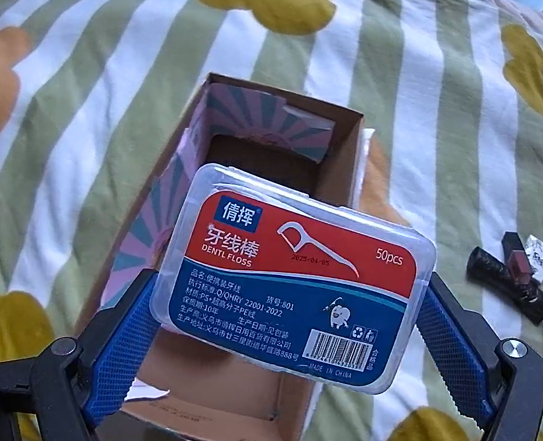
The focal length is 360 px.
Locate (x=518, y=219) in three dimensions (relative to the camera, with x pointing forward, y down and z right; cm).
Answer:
(42.5, 0.7, 35.2)

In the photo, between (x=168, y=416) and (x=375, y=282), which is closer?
(x=375, y=282)

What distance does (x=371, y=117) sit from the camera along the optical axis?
17.98 inches

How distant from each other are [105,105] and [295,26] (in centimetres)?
29.6

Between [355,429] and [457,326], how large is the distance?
281mm

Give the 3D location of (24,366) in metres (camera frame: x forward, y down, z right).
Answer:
(0.068, 0.038, -0.062)

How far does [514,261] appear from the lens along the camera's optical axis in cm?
37.6

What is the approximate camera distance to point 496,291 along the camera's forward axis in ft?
1.262

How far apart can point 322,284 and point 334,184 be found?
26.2 cm

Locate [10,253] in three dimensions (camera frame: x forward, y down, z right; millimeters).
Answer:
(342, 48, -311)

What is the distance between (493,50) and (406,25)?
0.182 m

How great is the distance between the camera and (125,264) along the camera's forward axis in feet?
0.907

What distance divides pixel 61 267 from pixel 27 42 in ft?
1.205

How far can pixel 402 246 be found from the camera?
0.094 m

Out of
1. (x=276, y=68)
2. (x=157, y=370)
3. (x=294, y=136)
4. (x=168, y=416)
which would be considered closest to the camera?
(x=168, y=416)

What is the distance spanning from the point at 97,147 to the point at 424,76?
1.527 feet

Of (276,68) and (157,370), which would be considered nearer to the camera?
(157,370)

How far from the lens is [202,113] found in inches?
13.96

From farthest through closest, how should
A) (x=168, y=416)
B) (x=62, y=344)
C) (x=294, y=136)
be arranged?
(x=294, y=136), (x=168, y=416), (x=62, y=344)

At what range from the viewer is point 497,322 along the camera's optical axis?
0.368 meters

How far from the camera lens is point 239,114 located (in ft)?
1.253

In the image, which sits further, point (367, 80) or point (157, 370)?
point (367, 80)

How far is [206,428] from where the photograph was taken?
229mm
